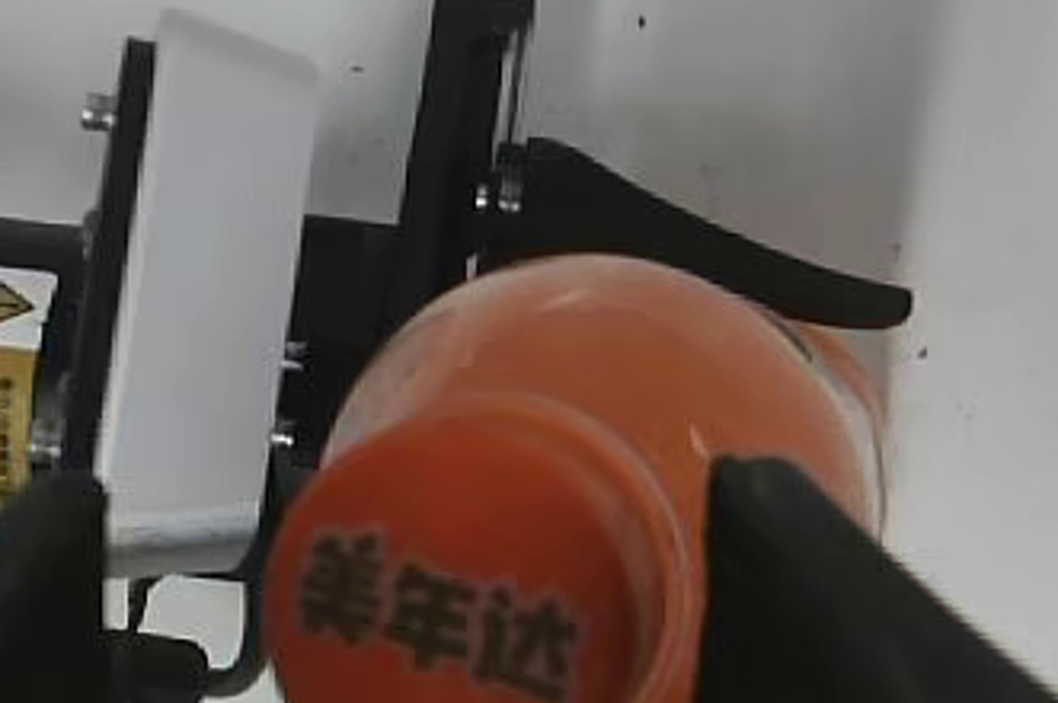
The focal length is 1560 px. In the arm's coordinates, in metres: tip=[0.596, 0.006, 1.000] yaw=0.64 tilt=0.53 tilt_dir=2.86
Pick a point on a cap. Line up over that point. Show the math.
Cap: pixel (442, 624)
Going straight down, the gripper lands at: (410, 595)
Error right in the image: about 0.005 m
Error up in the image: about 0.000 m
Image right, in the arm's axes = (cos(yaw), sin(yaw)) = (cos(0.64), sin(0.64)) = (0.802, 0.597)
Image up, in the arm's axes = (-sin(yaw), cos(yaw)) = (-0.597, 0.802)
Move = error right * image right + error up * image up = 0.005 * (0.802, 0.597) + 0.000 * (-0.597, 0.802) = (0.004, 0.003) m
Target = tip + move = (0.596, 0.006) + (0.004, 0.003) = (0.600, 0.009) m
Distance to move = sqrt(0.004^2 + 0.003^2) = 0.005 m
Lined up already (within 0.02 m)? 0.005 < 0.02, so yes
